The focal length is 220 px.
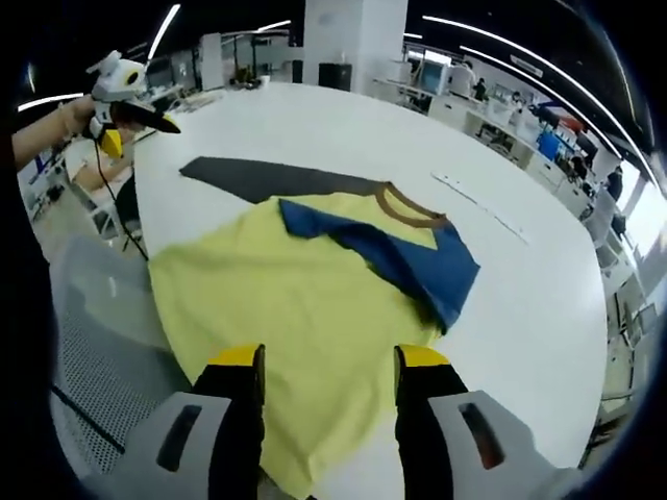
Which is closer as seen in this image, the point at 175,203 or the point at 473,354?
the point at 473,354

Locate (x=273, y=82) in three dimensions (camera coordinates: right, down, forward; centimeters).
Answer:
(-43.5, -132.1, 132.6)

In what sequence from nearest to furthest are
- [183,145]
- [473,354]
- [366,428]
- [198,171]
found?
[366,428] < [473,354] < [198,171] < [183,145]

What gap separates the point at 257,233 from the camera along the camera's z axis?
0.302 meters

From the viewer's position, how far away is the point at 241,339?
0.211 metres

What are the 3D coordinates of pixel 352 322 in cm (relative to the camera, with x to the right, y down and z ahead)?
(2.6, 7.7, 22.9)

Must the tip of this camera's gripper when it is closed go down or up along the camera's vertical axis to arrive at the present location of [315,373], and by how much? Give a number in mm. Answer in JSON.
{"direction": "down", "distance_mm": 65}

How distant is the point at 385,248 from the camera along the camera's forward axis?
0.927ft

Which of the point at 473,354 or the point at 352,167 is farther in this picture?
the point at 352,167

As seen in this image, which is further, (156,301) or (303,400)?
(156,301)

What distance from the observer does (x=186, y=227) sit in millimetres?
316

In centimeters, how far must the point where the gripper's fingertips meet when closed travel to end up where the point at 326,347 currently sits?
9.5

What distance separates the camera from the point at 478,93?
10.921 feet

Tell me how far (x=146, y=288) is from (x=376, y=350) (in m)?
0.323

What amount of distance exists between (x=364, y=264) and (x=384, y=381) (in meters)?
0.148

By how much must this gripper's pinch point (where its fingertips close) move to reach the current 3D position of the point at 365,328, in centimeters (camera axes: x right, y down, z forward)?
(2.8, 2.8, 9.7)

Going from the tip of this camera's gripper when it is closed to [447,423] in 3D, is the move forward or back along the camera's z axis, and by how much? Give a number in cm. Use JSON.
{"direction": "back", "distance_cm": 8.7}

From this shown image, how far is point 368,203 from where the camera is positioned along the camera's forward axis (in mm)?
363

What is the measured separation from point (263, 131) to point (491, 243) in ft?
2.144

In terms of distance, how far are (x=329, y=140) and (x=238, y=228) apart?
0.375 m

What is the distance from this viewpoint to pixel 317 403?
172mm

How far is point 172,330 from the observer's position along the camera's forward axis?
0.206 m

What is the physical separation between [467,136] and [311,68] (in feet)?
9.290

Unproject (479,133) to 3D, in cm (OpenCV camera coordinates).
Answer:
(311.3, -241.7, 329.0)

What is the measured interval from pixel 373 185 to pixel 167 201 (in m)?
0.421

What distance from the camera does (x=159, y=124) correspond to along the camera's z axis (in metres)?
0.243

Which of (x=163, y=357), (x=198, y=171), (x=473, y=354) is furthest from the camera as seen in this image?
(x=198, y=171)
